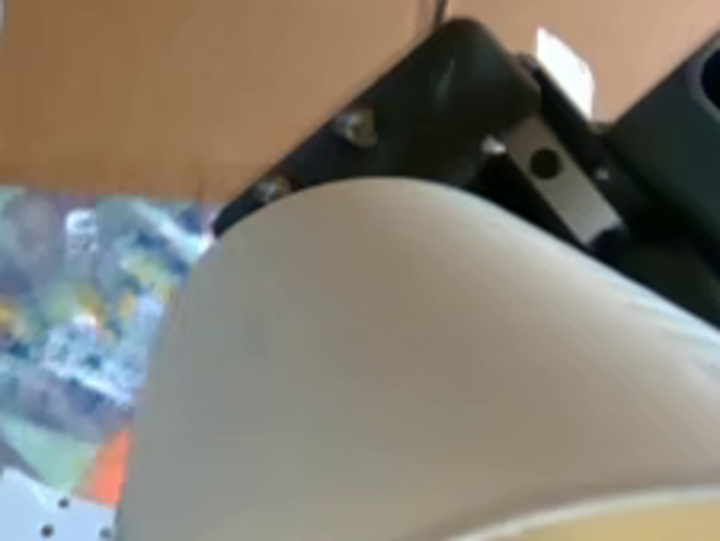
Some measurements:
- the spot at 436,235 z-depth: 0.110 m.
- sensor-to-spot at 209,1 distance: 0.922 m.
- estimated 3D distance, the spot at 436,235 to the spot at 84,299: 0.966 m.
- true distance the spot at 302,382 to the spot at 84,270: 0.974 m.
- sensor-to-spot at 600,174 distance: 0.215 m.
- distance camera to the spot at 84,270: 1.019 m.
